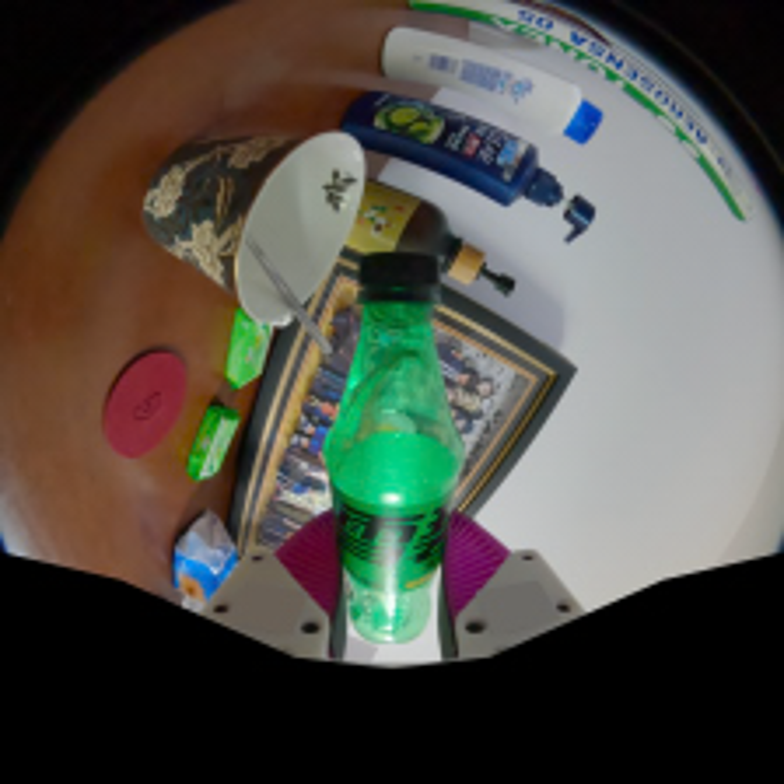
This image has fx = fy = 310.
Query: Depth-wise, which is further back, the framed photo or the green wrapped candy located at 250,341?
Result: the framed photo
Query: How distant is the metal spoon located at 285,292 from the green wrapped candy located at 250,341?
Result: approx. 0.141 metres
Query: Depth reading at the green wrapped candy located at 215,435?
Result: approx. 0.268 metres
